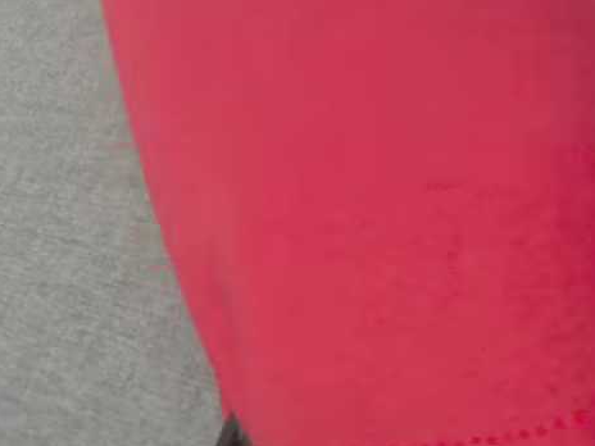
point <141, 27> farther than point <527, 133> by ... 0.052 meters
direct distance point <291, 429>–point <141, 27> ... 0.113 meters
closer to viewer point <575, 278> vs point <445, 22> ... Point <575, 278>
